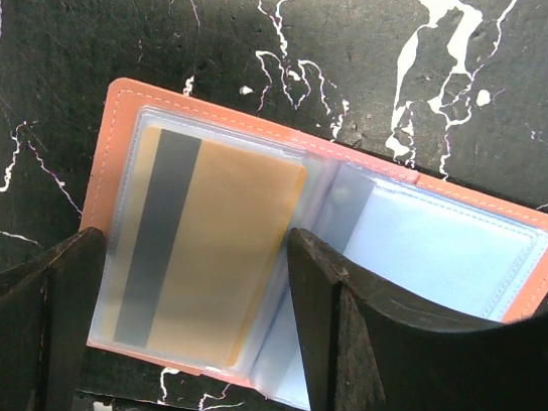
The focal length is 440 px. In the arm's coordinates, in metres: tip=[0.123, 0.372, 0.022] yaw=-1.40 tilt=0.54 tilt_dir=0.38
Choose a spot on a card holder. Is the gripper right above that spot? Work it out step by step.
Card holder: at (210, 177)
Where the gripper would land: (194, 232)
Gap right in the picture ≈ 0.006 m
Gap up in the picture ≈ 0.020 m
Picture right, in the arm's axes = (cos(yaw), sin(yaw)) = (cos(-1.40), sin(-1.40)) = (0.170, -0.985)
Picture up, in the arm's axes = (-sin(yaw), cos(yaw)) = (0.985, 0.170)
Move = gap right · picture right + gap up · picture up = 0.006 · (0.170, -0.985) + 0.020 · (0.985, 0.170) = (0.021, -0.003) m
Target = tip + move = (0.123, 0.372) + (0.021, -0.003) = (0.144, 0.369) m
Distance to move = √(0.021² + (-0.003)²) = 0.021 m
Lined up (within 0.02 m)? 0.021 ≥ 0.02, so no
